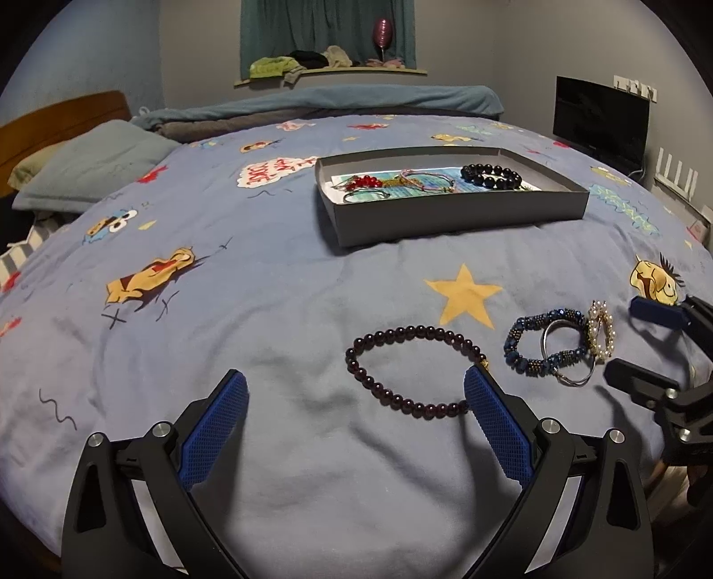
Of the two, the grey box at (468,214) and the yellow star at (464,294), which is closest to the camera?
the yellow star
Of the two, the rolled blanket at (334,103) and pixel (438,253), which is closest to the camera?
pixel (438,253)
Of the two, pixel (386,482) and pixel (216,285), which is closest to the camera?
pixel (386,482)
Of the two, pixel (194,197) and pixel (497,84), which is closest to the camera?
pixel (194,197)
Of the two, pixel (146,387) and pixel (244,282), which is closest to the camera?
pixel (146,387)
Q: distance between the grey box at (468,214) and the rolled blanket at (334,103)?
1121 millimeters
